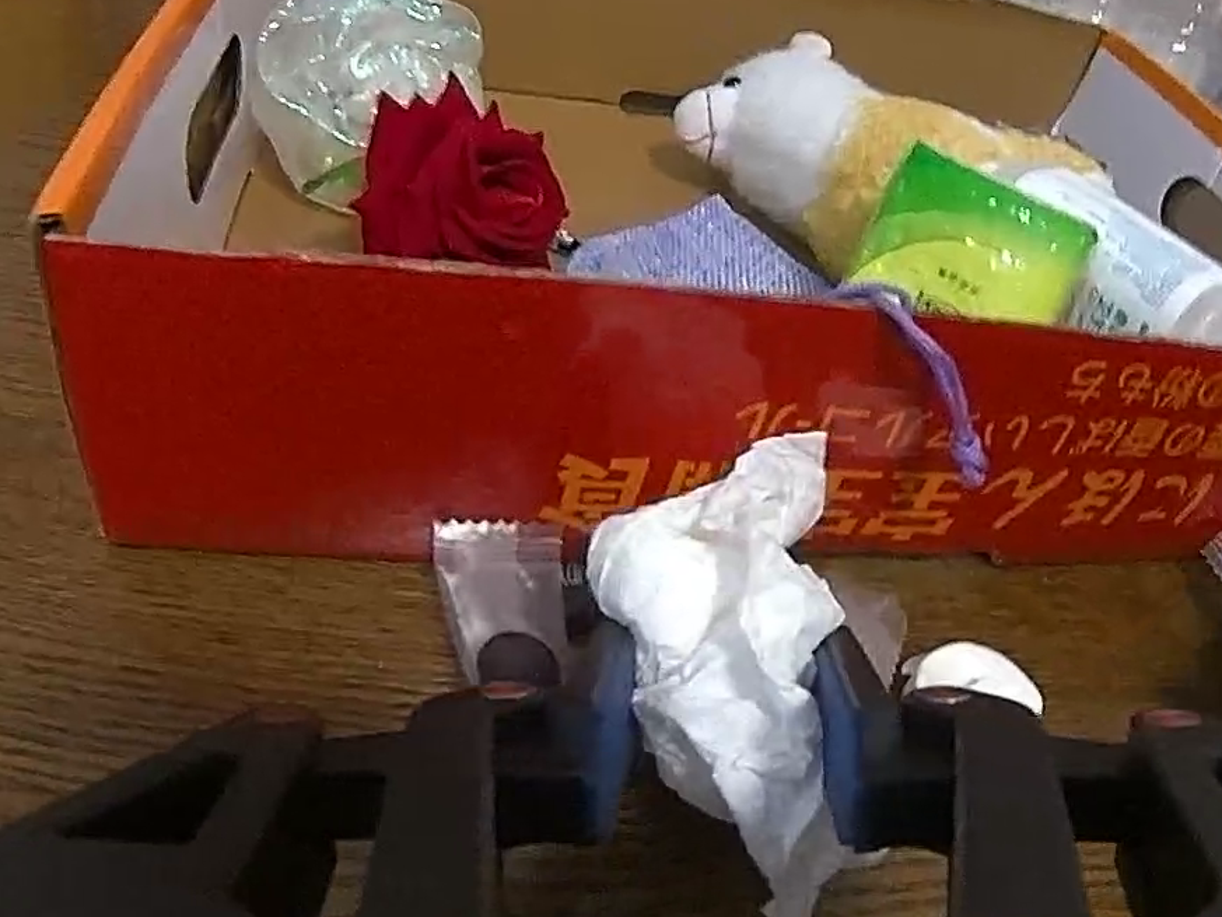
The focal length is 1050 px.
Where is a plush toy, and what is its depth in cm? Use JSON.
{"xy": [847, 140], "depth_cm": 28.3}
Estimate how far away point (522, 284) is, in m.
0.153
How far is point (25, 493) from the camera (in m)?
0.178
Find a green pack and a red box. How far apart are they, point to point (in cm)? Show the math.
Green pack: pixel (966, 252), depth ≈ 23.1 cm
Red box: pixel (399, 420), depth ≈ 16.7 cm
Offset across the image ≈ 11.4 cm
Depth offset = 23.1 - 16.7 = 6.4 cm
Distance = sqrt(offset across the image^2 + depth offset^2) = sqrt(11.4^2 + 6.4^2) = 13.1 cm
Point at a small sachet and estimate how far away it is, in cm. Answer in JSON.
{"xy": [497, 609], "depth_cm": 18.0}
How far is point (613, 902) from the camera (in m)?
0.152
